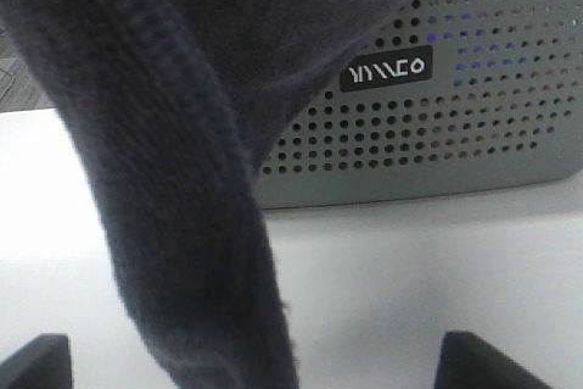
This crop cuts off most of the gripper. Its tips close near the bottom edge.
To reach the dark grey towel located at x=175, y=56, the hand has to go left.
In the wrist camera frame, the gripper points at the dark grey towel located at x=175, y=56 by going up.
